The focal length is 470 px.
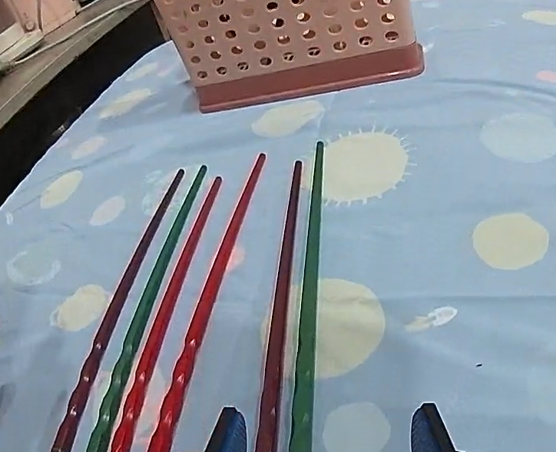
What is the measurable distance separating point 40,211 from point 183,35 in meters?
0.186

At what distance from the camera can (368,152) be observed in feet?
0.909

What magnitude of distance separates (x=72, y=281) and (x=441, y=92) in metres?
0.272

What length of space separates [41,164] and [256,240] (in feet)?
1.055

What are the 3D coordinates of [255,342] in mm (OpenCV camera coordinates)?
(-10, 50, 204)

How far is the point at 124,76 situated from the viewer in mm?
581

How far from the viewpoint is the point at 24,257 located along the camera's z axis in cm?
33.1

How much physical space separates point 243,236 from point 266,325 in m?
0.064

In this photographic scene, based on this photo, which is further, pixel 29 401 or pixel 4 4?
pixel 4 4

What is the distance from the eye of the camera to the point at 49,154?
464 millimetres

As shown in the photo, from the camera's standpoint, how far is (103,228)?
0.316m

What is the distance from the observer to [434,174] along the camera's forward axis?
24.6cm

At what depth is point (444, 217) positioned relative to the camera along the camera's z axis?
0.726ft

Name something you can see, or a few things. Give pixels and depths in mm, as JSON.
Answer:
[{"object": "maroon", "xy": [269, 402], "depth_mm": 179}]

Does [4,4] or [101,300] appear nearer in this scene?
[101,300]

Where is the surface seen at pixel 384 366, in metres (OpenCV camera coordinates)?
(0.041, 0.054, 0.175)

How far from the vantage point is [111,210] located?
0.330m

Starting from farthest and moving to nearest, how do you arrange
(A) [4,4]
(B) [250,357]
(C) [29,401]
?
(A) [4,4] > (C) [29,401] > (B) [250,357]
